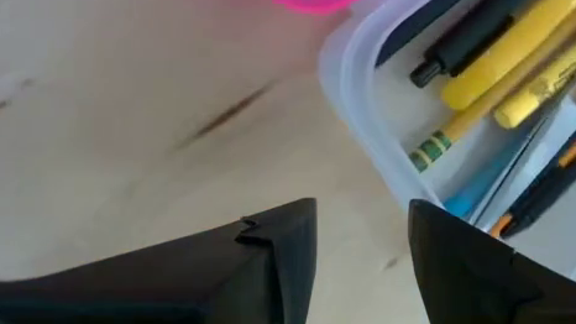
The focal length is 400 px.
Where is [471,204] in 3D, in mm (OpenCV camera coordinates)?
(75, 17, 158)

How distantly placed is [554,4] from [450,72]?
0.045 m

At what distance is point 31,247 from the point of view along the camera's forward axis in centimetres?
11.0

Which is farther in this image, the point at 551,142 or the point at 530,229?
the point at 530,229

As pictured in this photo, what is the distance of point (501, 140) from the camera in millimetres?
156

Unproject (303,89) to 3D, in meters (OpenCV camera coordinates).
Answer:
(0.005, -0.022, 0.123)

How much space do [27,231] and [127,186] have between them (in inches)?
1.04

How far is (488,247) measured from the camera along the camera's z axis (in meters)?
0.073

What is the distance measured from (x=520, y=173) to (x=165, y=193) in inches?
5.61

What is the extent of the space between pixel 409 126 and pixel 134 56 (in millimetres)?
92

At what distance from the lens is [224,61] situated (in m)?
0.112

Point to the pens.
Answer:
[533, 37]

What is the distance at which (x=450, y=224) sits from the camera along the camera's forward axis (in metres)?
0.085

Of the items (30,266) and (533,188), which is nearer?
(30,266)

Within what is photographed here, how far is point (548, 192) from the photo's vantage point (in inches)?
6.69

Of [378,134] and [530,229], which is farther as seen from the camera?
[530,229]

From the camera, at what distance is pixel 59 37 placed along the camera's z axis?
0.319ft

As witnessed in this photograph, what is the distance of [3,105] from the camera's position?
0.098 meters
